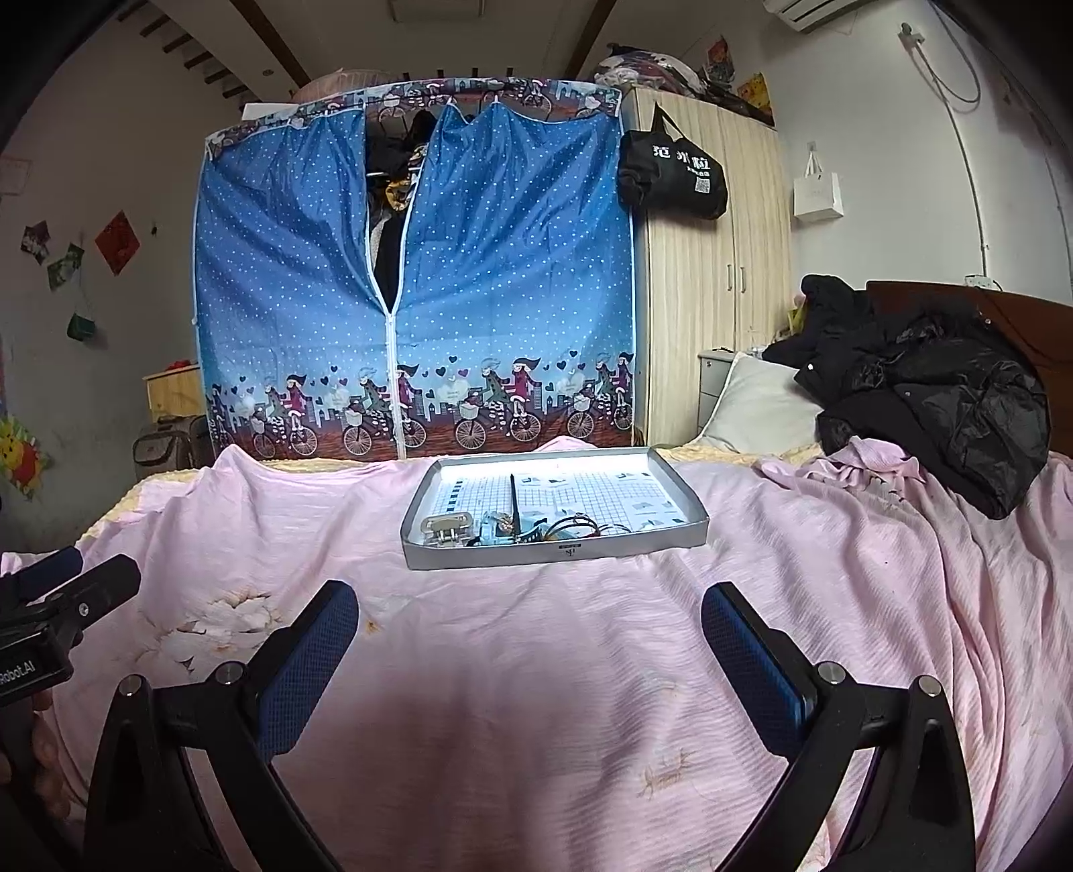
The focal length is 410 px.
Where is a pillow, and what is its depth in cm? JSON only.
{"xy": [758, 403], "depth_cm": 88.1}
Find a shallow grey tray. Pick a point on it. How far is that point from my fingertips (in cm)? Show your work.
Where the fingertips would meet: at (533, 580), depth: about 12.9 cm
Shallow grey tray: at (560, 554), depth: about 43.3 cm
Ahead = object depth - fingertip depth = 43.3 - 12.9 = 30.4 cm
Right of the fingertips: about 3.2 cm
Down from the fingertips: about 5.6 cm
Total distance = sqrt(ahead^2 + right^2 + down^2) = sqrt(30.4^2 + 3.2^2 + 5.6^2) = 31.1 cm
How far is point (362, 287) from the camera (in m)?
1.10
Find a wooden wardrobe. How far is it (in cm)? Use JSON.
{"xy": [711, 269], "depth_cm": 126.0}
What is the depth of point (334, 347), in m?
1.14
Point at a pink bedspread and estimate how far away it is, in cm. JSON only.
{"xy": [537, 671], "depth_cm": 28.1}
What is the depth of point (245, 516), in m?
0.47
